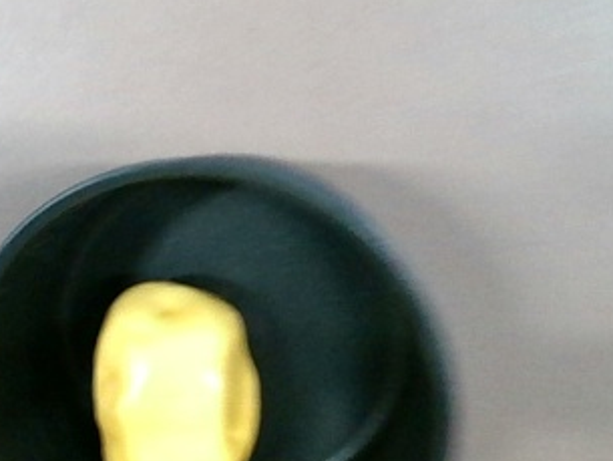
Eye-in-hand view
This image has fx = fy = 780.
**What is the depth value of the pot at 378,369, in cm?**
33.0

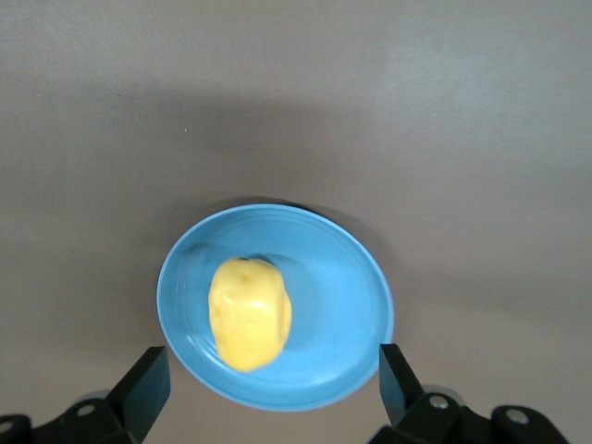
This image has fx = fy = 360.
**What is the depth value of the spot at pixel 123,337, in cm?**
36.0

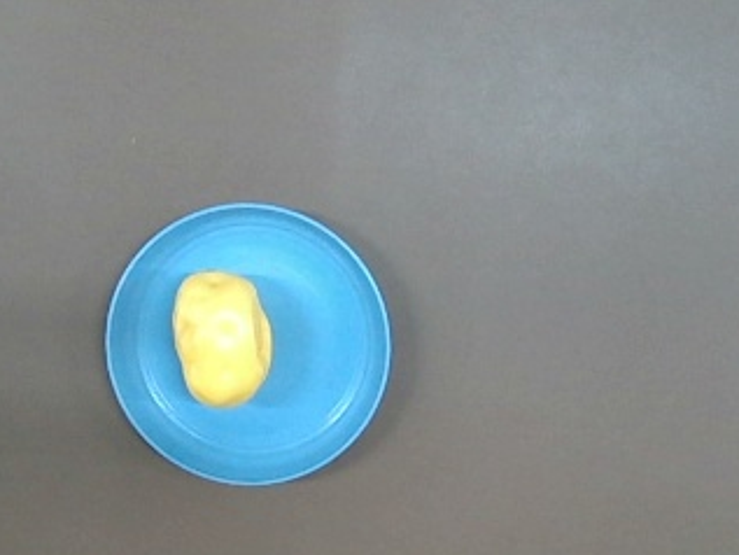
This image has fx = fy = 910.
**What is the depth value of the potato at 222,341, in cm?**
58.7

